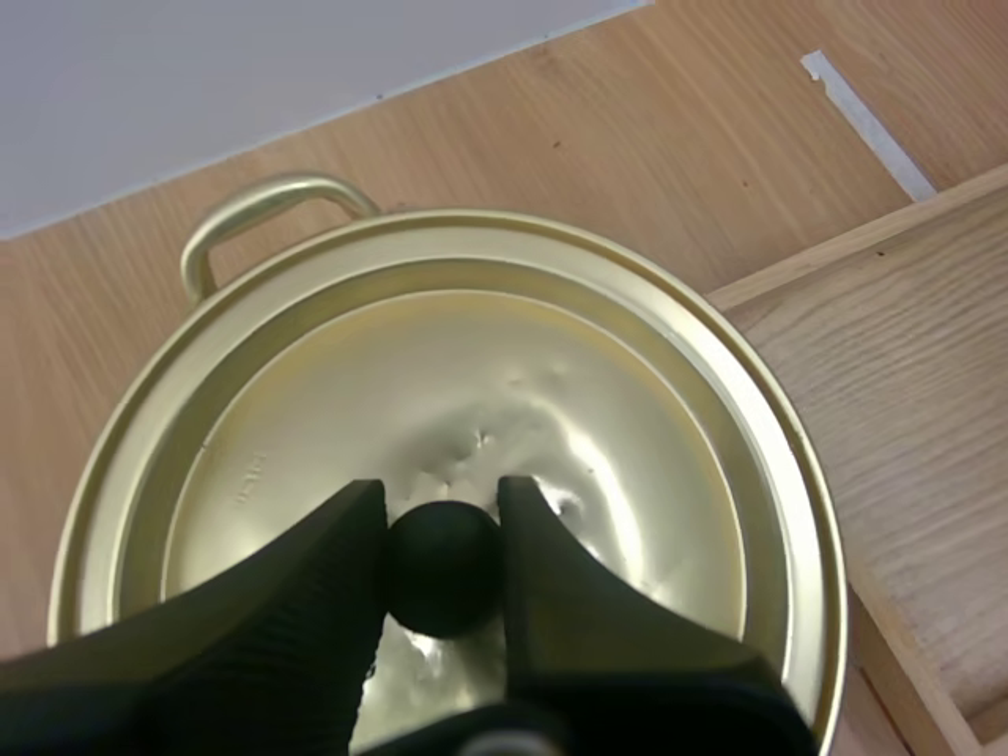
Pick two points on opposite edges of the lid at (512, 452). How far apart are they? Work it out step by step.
Real span ~ 16.0 cm
Endpoints: (123, 400), (825, 494)
Apparent span = sqrt((825 - 123)**2 + (494 - 400)**2) = 708 px
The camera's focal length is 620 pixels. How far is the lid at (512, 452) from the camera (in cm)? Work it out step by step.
Depth = focal length * real span / apparent span = 620 * 16.0 / 708 = 14.0 cm
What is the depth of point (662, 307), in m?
0.15
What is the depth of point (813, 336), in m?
0.23
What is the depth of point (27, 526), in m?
0.21
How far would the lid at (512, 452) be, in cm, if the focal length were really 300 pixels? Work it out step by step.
Depth = focal length * real span / apparent span = 300 * 16.0 / 708 = 6.8 cm
